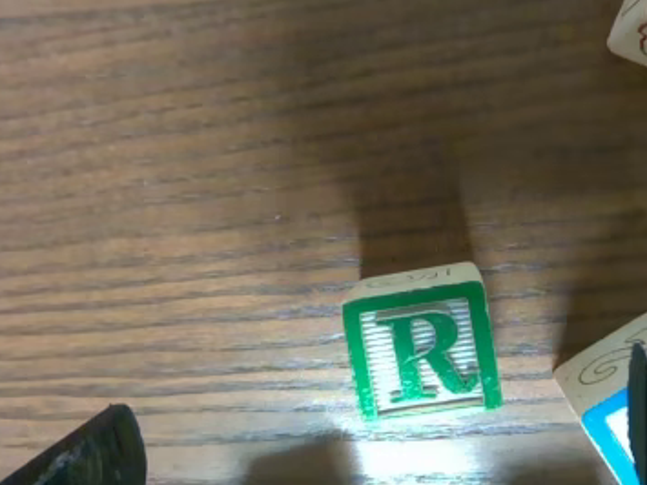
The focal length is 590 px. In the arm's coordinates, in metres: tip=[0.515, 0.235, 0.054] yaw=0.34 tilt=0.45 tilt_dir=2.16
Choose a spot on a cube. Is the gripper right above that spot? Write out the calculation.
Cube: pixel (420, 338)
Going straight down, the gripper lands at: (387, 395)
Offset right in the image ~ 0.007 m
Offset up in the image ~ 0.013 m
Image right, in the arm's axes = (cos(yaw), sin(yaw)) = (cos(0.34), sin(0.34)) = (0.943, 0.333)
Image up, in the arm's axes = (-sin(yaw), cos(yaw)) = (-0.333, 0.943)
Move = offset right * image right + offset up * image up = 0.007 * (0.943, 0.333) + 0.013 * (-0.333, 0.943) = (0.002, 0.015) m
Goal = tip + move = (0.515, 0.235) + (0.002, 0.015) = (0.517, 0.250) m
Distance to move = sqrt(0.002**2 + 0.015**2) = 0.015 m
Lined up (within 0.02 m)? 0.015 < 0.02, so yes
